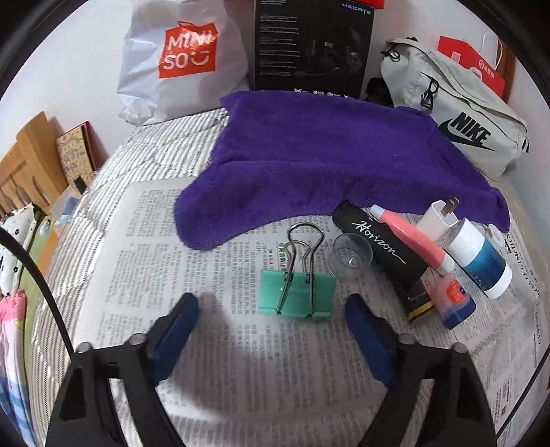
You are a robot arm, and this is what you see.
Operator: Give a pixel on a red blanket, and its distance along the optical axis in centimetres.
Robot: This image doesn't seem to have a red blanket in it.
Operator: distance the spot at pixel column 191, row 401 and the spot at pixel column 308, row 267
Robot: ~10.9 cm
